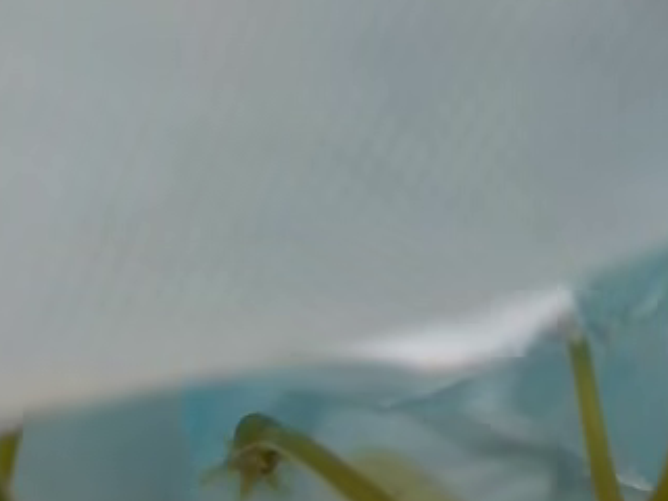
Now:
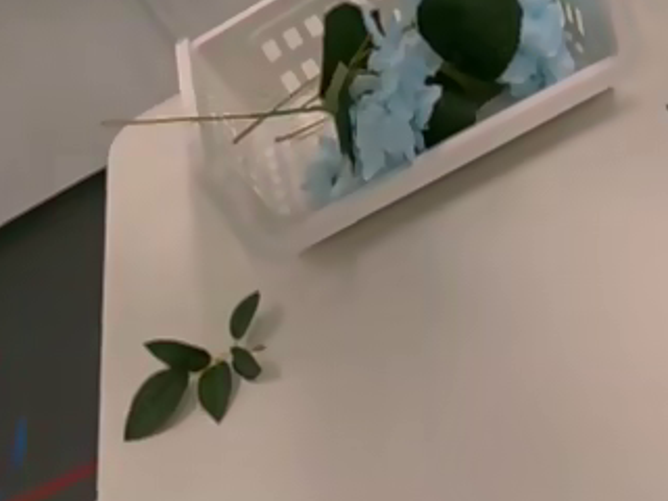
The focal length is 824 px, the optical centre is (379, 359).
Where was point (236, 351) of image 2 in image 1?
out of view
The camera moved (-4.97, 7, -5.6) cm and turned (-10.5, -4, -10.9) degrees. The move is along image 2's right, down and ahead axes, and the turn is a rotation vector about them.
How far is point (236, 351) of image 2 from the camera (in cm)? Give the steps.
Same point in image 1: out of view, so can't triangulate
Depth ≈ 67.3 cm
